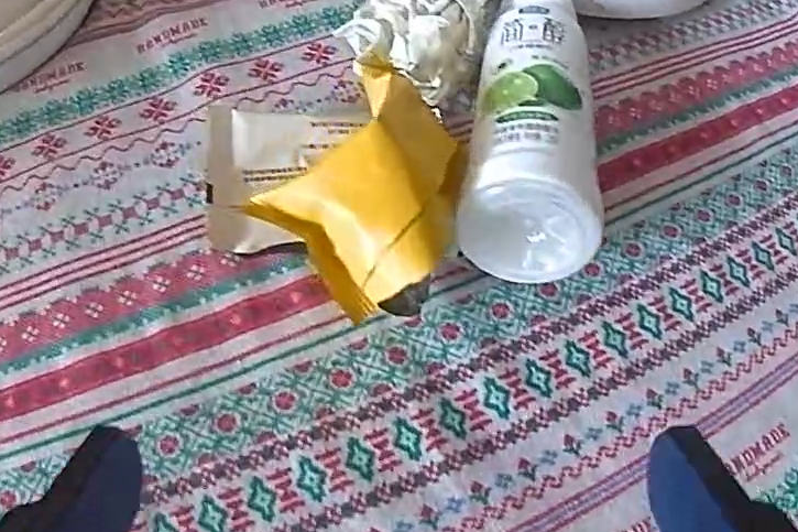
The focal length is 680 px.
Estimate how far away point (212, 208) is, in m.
0.259
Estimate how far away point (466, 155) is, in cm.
22.9
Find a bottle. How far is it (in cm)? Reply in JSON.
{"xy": [528, 208], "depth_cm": 21.3}
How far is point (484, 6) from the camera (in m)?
0.293
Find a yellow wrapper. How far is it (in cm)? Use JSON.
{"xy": [369, 213], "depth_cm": 20.2}
